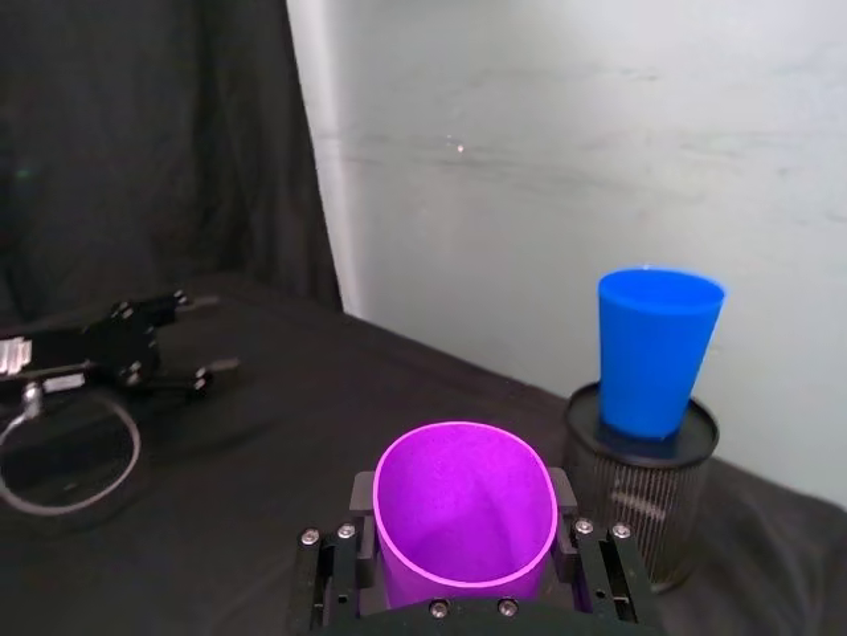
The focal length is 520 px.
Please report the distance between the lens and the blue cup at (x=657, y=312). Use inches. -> around 10 in
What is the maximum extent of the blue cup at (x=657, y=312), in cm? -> around 10 cm
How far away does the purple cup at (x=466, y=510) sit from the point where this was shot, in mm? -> around 171 mm
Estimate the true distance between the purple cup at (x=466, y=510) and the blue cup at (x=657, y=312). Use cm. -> around 14 cm
